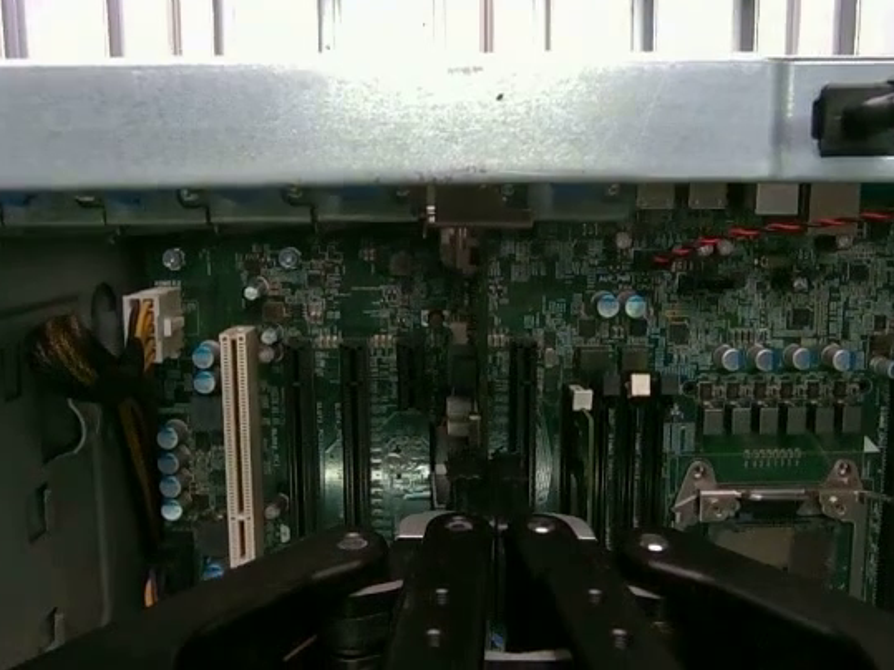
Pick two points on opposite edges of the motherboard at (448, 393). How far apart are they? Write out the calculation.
Actual span ~ 27.4 cm
Edges: (161, 393), (893, 393)
Apparent span = 893 - 161 = 732 px
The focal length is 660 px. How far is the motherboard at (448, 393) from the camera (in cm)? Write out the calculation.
Depth = focal length * actual span / apparent span = 660 * 27.4 / 732 = 24.7 cm
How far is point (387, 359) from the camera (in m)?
0.240
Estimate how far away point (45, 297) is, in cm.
18.6
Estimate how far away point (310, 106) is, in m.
0.084
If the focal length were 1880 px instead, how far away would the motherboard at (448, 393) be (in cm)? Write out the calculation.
Depth = focal length * actual span / apparent span = 1880 * 27.4 / 732 = 70.4 cm
